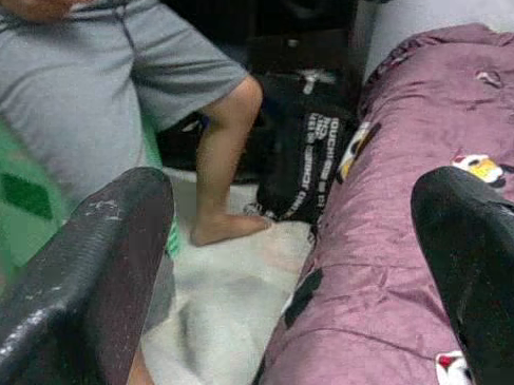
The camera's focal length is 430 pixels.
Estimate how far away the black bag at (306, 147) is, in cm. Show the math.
True span ≈ 44.0 cm
Opposite edges: (305, 220), (308, 71)
Apparent span = √((308 − 305)² + (220 − 71)²) = 149 px
Distance from the camera = focal length × true span / apparent span = 430 × 44.0 / 149 = 127.0 cm
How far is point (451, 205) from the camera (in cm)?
8.6
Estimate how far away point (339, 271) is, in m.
0.638
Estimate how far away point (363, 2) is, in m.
1.124
